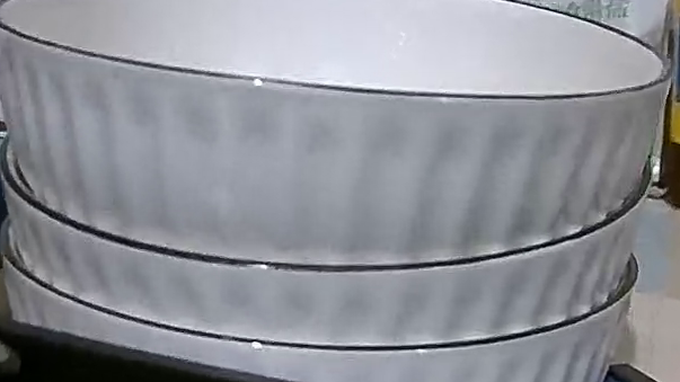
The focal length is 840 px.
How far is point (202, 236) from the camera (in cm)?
9.6
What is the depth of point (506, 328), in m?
0.102
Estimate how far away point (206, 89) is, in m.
0.089
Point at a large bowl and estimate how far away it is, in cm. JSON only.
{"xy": [300, 120], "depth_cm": 8.9}
